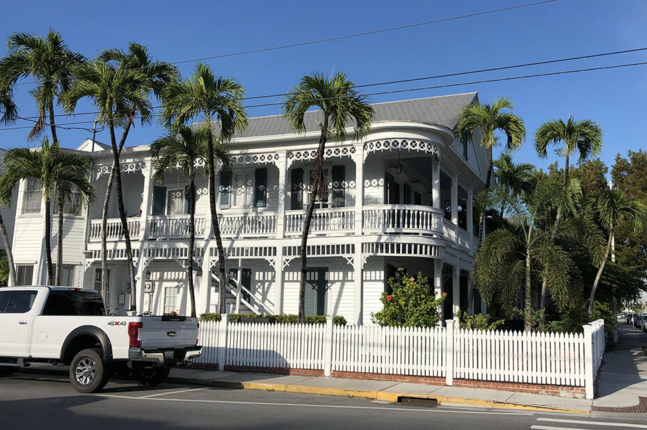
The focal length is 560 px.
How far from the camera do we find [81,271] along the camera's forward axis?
70.8ft

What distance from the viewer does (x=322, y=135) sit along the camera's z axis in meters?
16.0

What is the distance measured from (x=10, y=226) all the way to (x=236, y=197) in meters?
12.4

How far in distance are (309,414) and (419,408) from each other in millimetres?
2258

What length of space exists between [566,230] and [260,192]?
10.6 meters

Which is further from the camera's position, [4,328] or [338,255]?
[338,255]

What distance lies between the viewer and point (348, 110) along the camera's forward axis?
50.9ft

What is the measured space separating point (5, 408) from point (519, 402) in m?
8.60

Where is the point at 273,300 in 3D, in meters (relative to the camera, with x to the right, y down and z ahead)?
(-1.83, 3.09, 20.38)

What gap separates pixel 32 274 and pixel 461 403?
58.8ft

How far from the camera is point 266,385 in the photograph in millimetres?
11969

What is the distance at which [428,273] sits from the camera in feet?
74.5

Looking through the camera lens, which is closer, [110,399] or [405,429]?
[405,429]

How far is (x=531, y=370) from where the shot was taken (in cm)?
1142

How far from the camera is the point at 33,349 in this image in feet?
35.7

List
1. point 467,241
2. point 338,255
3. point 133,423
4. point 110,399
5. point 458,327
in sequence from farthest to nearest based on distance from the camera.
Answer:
point 467,241, point 338,255, point 458,327, point 110,399, point 133,423

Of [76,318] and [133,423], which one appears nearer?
[133,423]

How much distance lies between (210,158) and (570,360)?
1121cm

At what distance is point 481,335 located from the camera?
1197cm

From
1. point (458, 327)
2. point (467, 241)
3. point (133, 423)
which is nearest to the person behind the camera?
point (133, 423)

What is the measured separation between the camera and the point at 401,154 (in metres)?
19.4

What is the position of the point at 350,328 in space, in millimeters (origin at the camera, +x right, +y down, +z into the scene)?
(629, 2672, 13180)

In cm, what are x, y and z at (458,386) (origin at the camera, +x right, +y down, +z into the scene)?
(288, 365, 1194)
